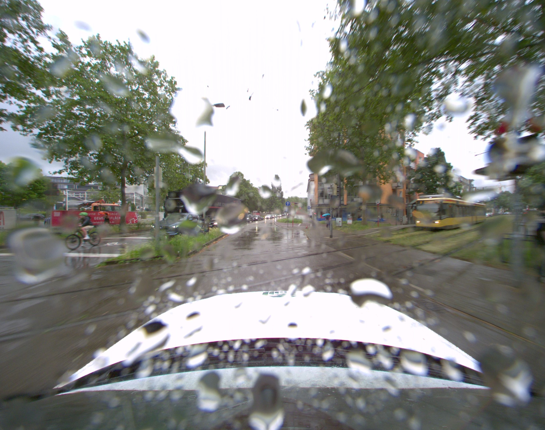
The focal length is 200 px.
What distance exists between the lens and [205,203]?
1236 cm

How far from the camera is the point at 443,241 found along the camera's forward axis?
10934 millimetres

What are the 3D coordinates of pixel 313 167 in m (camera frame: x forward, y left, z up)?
(13.46, -2.47, 3.02)

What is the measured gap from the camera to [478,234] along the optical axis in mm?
14858

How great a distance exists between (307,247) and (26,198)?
43.2 meters

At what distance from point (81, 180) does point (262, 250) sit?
2000cm

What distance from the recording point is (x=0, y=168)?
91.0 feet

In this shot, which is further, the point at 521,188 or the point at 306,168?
the point at 306,168

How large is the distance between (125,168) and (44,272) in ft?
51.8

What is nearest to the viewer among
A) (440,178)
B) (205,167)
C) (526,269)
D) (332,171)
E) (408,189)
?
(526,269)

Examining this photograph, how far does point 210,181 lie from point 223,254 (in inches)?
1284

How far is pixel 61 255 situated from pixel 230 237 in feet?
26.0

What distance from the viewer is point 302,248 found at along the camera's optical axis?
30.2 feet

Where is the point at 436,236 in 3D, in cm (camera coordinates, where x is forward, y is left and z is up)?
(1331, -1048, -144)

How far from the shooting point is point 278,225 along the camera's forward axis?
82.4 ft

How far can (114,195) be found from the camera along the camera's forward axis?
1599 inches

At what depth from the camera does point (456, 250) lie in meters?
7.96

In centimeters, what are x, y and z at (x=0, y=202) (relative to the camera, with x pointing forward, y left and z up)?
(2858, 3871, 150)

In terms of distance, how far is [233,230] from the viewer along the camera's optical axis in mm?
18997

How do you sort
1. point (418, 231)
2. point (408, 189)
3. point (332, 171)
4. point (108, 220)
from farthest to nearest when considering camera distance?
point (408, 189) > point (332, 171) > point (108, 220) > point (418, 231)

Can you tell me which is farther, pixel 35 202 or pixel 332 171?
pixel 35 202

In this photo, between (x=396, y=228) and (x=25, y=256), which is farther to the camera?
(x=396, y=228)

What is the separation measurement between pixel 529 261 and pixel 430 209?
55.2 ft
